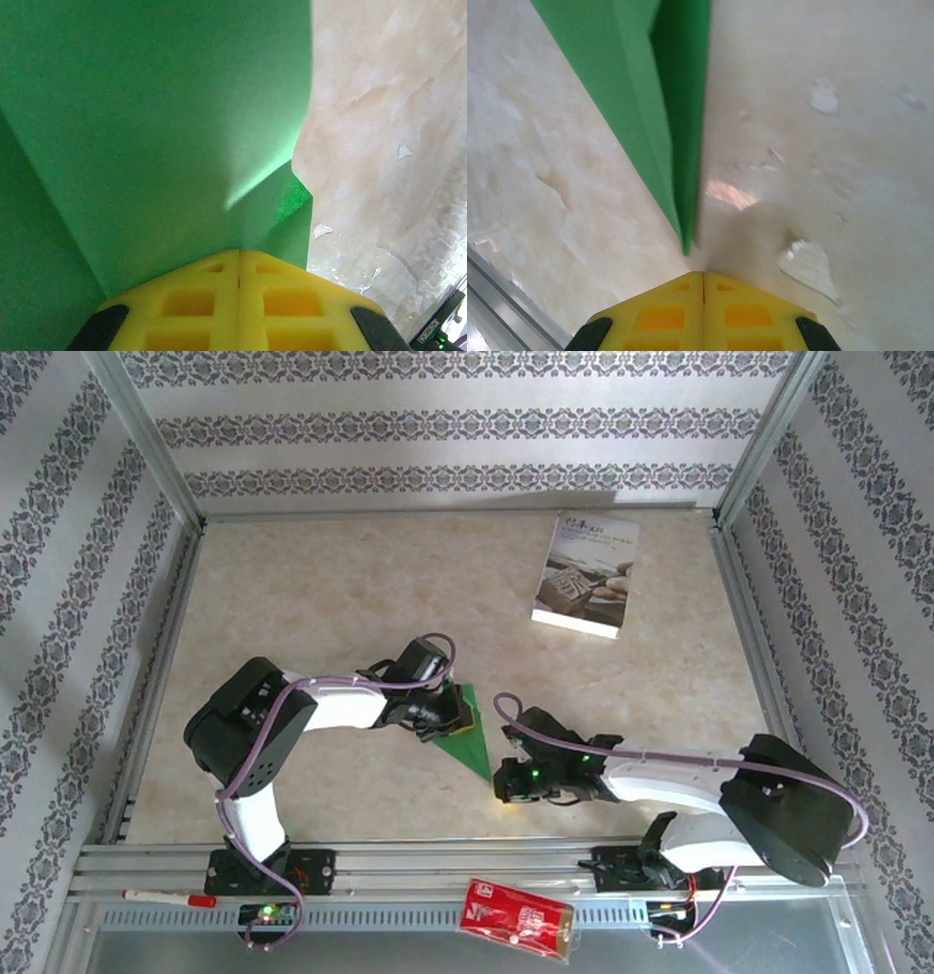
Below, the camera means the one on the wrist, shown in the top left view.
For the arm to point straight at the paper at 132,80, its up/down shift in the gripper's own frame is 5.5 cm up.
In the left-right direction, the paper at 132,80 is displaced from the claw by 1.7 cm to the left.
